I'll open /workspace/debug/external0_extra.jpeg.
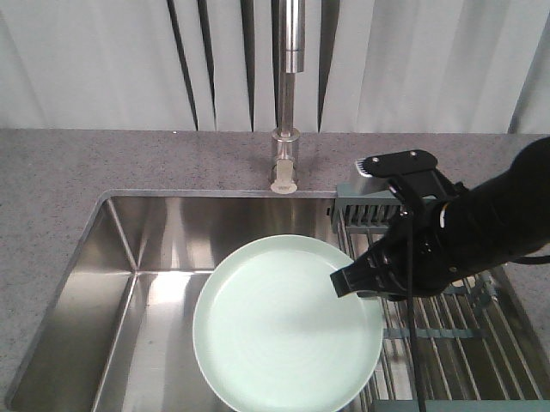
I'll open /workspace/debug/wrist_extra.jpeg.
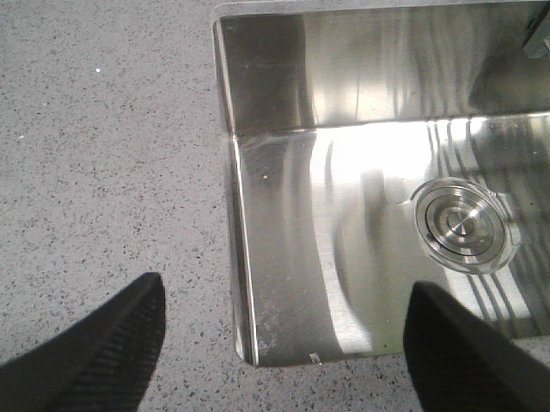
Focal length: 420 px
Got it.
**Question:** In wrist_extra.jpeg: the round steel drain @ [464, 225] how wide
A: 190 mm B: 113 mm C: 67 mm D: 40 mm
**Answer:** B

